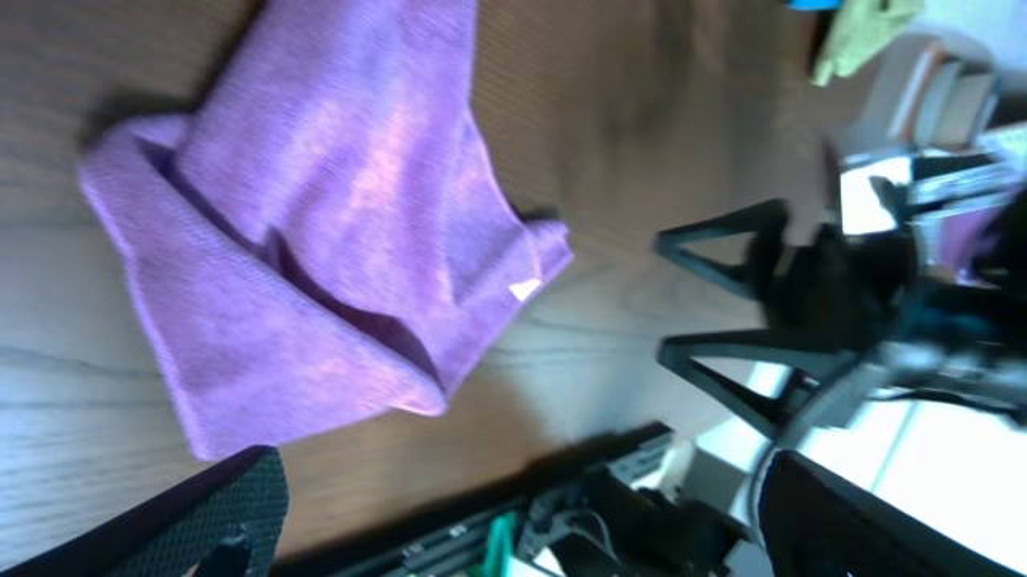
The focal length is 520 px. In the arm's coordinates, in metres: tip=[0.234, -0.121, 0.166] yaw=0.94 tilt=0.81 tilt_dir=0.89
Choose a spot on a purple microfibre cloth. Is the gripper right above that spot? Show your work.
Purple microfibre cloth: pixel (337, 262)
Going straight down, the gripper lands at: (218, 248)
Gap right in the image ≈ 0.048 m
Gap up in the image ≈ -0.025 m
Image right, in the arm's axes = (cos(yaw), sin(yaw)) = (cos(0.94), sin(0.94)) = (0.590, 0.808)
Image up, in the arm's axes = (-sin(yaw), cos(yaw)) = (-0.808, 0.590)
Move = gap right · image right + gap up · image up = 0.048 · (0.590, 0.808) + (-0.025) · (-0.808, 0.590) = (0.049, 0.024) m
Target = tip + move = (0.234, -0.121) + (0.049, 0.024) = (0.283, -0.097) m
Length of the move = √(0.049² + 0.024²) = 0.055 m
Lined up (within 0.02 m)? 0.055 ≥ 0.02, so no
